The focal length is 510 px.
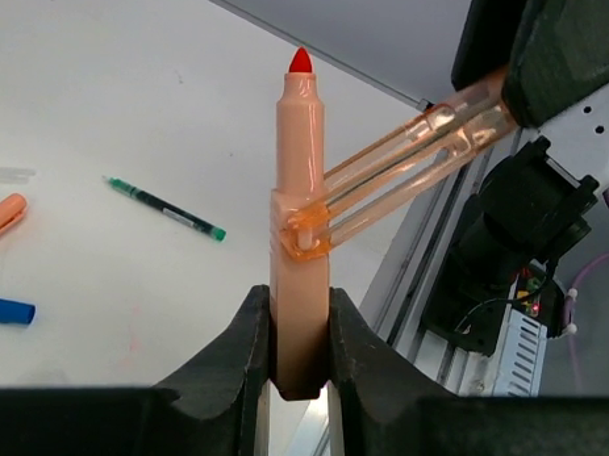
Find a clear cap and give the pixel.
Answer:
(3,174)

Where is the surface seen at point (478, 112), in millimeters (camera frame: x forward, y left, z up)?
(110, -37, 25)

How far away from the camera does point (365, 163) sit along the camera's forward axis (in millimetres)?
107

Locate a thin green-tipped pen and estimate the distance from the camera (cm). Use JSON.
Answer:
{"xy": [167, 208], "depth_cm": 45.8}

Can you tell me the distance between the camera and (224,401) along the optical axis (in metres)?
0.072

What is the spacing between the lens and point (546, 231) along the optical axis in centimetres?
40.0

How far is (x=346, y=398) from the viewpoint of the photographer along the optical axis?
7.8 cm

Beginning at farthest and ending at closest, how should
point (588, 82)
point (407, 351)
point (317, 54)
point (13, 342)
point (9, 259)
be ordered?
point (317, 54) > point (407, 351) > point (9, 259) > point (13, 342) > point (588, 82)

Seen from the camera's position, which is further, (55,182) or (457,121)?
(55,182)

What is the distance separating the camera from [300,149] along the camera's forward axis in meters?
0.108

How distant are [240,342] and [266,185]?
41.9 centimetres

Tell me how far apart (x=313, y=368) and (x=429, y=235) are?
441mm

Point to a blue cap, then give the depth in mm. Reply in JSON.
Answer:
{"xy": [9, 309], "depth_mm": 358}

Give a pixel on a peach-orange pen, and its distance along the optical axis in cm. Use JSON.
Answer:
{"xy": [299, 199], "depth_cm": 10.7}

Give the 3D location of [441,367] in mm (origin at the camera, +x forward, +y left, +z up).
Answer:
(436, -118, -120)

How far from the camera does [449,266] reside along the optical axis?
1.624ft

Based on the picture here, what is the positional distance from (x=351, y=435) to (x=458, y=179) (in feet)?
1.902

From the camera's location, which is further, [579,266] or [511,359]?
[579,266]

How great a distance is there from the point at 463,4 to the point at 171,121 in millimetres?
404

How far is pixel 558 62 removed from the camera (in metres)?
0.102

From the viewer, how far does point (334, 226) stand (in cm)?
10.9
